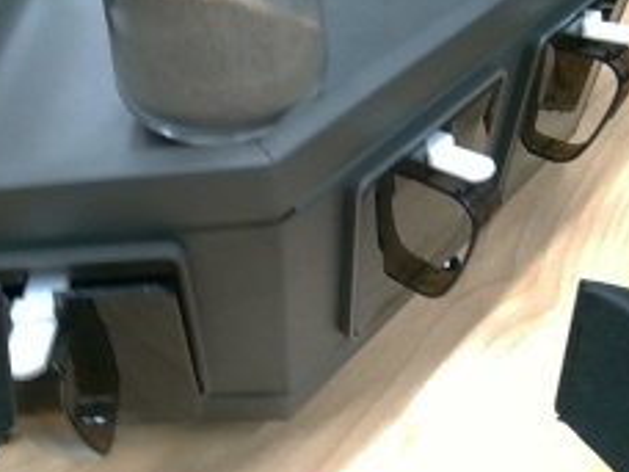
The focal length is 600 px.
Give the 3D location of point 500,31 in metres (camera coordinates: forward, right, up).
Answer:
(0.221, 0.062, 0.069)

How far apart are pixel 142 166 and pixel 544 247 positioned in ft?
0.762

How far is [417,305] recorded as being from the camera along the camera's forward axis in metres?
0.281

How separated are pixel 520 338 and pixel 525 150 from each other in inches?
3.65

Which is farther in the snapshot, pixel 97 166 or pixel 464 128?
pixel 464 128

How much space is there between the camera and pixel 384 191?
191mm

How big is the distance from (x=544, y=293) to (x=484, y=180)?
0.119m

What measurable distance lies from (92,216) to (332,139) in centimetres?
6.5

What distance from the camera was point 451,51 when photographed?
0.196m

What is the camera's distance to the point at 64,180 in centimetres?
14.0

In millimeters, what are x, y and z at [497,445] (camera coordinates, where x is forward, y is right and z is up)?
(235, 68, -79)

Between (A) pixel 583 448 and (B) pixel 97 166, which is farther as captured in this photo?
(A) pixel 583 448

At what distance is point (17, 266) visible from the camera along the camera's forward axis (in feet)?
0.498

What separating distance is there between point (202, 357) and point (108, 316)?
3.6cm

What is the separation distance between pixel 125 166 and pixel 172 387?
0.084m

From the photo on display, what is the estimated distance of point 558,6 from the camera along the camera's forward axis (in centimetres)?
25.3

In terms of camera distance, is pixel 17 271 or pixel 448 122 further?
pixel 448 122

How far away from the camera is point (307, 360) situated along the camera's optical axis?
21.2 centimetres

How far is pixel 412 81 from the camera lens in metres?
0.183

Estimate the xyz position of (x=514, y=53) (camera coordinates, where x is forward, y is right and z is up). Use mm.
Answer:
(240, 72, 67)

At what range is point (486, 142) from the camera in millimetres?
261
